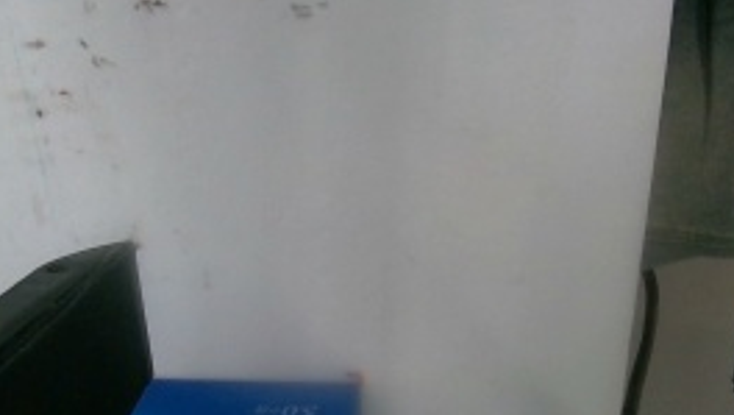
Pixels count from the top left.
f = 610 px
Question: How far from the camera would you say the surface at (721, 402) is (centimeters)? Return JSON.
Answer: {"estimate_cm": 102.2}

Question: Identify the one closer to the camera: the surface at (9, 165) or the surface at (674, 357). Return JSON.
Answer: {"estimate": "surface at (9, 165)"}

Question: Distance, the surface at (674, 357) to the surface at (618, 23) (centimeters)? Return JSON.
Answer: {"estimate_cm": 91.0}

